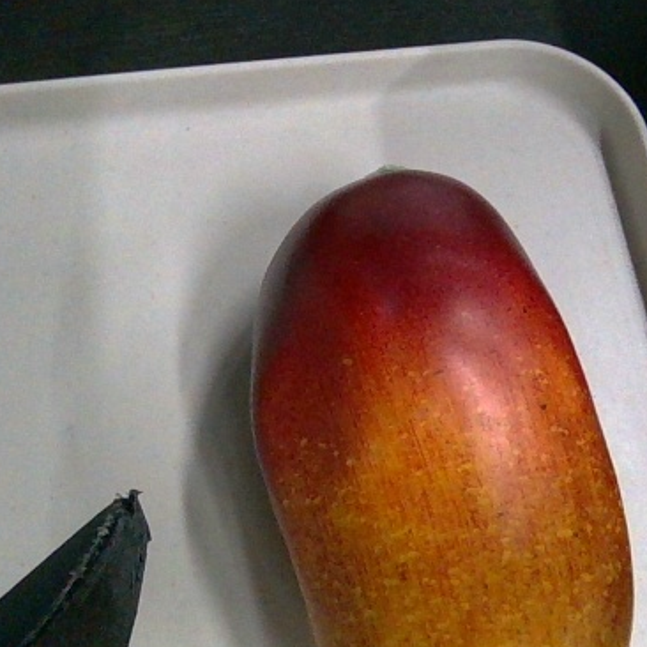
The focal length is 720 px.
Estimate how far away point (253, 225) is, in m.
0.184
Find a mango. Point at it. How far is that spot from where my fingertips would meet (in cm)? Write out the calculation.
Where the fingertips would meet: pixel (426, 506), depth ≈ 10.0 cm
Mango: pixel (437, 471), depth ≈ 10.6 cm
Ahead = object depth - fingertip depth = 10.6 - 10.0 = 0.6 cm
Right of the fingertips ≈ 0.2 cm
Down from the fingertips ≈ -0.4 cm
Total distance = sqrt(ahead^2 + right^2 + down^2) = sqrt(0.6^2 + 0.2^2 + (-0.4)^2) = 0.7 cm
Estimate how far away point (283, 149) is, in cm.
19.1
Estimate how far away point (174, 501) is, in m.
0.161
